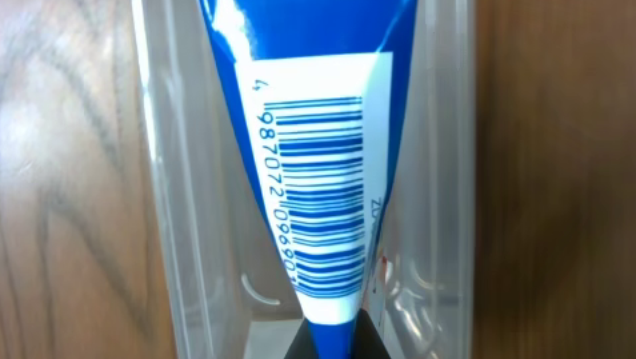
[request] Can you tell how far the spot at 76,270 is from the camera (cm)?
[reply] 28.5
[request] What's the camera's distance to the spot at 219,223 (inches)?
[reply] 11.2
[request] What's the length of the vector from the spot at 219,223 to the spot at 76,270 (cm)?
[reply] 9.7
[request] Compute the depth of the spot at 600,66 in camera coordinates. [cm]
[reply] 27.9
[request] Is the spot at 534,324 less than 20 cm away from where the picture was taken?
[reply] No.
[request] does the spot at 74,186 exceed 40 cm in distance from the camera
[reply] No.
